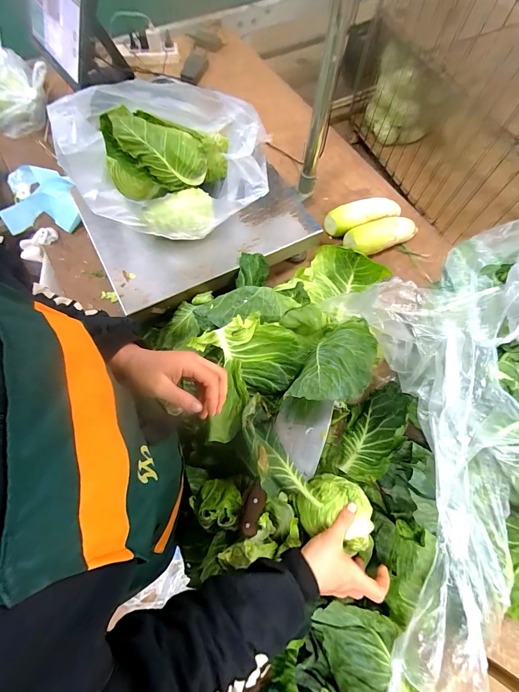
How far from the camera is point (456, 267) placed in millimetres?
643

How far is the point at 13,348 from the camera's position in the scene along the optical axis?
26.3 cm

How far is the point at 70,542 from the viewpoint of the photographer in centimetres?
22.7

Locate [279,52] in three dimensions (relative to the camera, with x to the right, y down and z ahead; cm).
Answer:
(13.0, -188.1, 204.7)

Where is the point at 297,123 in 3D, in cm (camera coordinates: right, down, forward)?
(12.4, -72.5, 104.0)

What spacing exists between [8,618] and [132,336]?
32.7 centimetres

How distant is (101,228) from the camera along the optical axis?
74.0cm

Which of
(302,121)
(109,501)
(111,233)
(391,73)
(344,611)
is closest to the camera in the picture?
(109,501)

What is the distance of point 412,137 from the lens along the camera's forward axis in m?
1.70

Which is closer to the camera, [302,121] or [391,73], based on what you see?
[302,121]

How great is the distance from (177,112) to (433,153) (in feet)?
5.29

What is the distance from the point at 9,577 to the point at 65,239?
87.9cm

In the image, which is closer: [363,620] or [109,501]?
[109,501]

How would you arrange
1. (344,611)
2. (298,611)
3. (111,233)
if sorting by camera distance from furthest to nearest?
1. (111,233)
2. (344,611)
3. (298,611)

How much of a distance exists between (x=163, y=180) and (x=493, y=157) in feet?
5.08

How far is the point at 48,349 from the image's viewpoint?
290mm

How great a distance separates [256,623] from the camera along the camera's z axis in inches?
14.60

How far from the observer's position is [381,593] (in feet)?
1.43

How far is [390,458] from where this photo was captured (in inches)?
22.71

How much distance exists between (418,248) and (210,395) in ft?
2.54

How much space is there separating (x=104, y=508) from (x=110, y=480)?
0.073 ft

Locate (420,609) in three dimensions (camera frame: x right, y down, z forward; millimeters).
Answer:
(219, 358, 433)
